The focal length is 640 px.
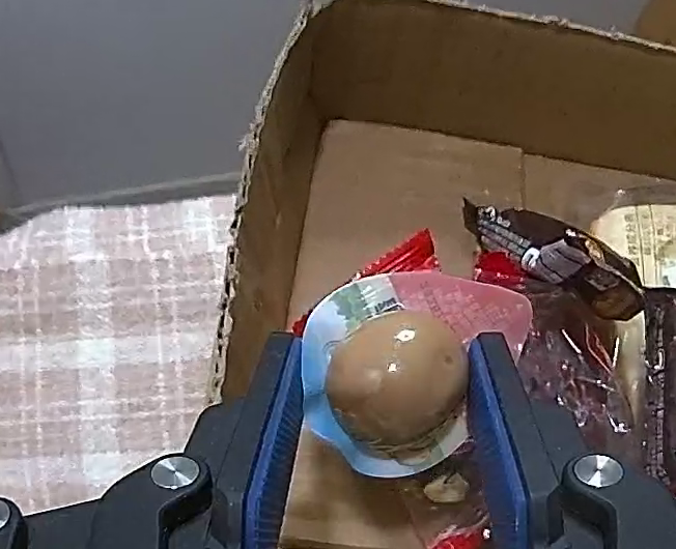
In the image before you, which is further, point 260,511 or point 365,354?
point 365,354

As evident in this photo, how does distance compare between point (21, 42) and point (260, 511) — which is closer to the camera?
point (260, 511)

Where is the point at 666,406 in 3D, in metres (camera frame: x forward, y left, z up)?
(0.149, -0.084, -0.037)

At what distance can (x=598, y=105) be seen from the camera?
0.707 ft

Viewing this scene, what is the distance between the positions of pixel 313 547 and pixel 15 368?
11.2 centimetres

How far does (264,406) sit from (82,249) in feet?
0.47

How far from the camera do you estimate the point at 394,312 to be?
4.77 inches

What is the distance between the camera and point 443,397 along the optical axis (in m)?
0.12

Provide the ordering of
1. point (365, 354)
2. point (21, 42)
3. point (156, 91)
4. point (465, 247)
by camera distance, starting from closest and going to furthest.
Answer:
point (365, 354) → point (465, 247) → point (21, 42) → point (156, 91)

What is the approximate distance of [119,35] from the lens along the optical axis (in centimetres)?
64.6

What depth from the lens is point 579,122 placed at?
0.735 ft

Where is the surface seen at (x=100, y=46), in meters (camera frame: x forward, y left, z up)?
(0.653, 0.274, 0.249)

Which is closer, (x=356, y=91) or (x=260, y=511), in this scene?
(x=260, y=511)

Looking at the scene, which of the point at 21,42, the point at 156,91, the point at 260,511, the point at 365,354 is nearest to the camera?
the point at 260,511

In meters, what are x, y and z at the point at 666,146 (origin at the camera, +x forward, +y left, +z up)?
(0.228, -0.132, 0.049)

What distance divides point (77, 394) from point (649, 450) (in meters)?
0.17

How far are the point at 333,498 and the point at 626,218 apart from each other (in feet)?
0.43

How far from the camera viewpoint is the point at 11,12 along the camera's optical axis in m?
0.57

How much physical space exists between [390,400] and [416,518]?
0.246ft

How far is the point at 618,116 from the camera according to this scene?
21.8 centimetres

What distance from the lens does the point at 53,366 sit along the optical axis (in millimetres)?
197

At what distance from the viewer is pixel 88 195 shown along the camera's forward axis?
91.3cm

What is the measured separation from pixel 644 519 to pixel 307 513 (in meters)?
0.13
